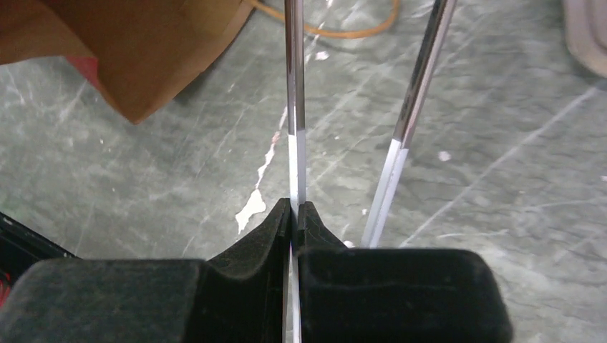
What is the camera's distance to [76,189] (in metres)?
0.29

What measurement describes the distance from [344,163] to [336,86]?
5.7 centimetres

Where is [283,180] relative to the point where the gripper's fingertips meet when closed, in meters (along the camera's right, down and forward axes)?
(-0.015, -0.011, 0.093)

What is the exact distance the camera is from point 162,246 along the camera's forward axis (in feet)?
0.90

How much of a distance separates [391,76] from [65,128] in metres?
0.29

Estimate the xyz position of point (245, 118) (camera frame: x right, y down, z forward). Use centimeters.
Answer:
(-5.0, -4.1, 24.3)

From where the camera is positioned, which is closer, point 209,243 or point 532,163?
point 532,163

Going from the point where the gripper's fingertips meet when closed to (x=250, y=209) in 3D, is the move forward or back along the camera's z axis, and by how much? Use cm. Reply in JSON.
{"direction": "forward", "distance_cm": 10.2}

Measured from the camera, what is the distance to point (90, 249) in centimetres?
29.2

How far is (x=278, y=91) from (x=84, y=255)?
0.811ft

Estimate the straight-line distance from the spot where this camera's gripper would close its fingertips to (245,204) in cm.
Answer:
11.3

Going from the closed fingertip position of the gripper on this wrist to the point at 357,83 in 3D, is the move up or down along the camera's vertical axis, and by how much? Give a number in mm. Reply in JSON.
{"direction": "up", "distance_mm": 81}

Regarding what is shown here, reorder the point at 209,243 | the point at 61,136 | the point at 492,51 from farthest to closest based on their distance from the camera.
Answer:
the point at 61,136, the point at 209,243, the point at 492,51

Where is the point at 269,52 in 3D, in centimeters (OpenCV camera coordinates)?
(-3.0, -8.9, 23.3)

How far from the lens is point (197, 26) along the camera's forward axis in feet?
0.79

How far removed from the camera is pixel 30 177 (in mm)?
298

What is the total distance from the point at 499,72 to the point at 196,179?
0.24 m

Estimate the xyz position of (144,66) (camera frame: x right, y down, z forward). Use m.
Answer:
(-0.125, -0.078, 0.233)

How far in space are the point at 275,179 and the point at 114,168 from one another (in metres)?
0.15

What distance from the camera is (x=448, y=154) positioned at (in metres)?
0.21

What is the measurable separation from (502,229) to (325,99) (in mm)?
153

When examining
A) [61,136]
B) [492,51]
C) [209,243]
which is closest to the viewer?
[492,51]

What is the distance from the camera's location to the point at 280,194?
0.24 m

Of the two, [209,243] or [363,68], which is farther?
[209,243]

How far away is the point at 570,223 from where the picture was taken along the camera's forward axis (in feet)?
0.67

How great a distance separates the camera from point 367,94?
0.726 feet
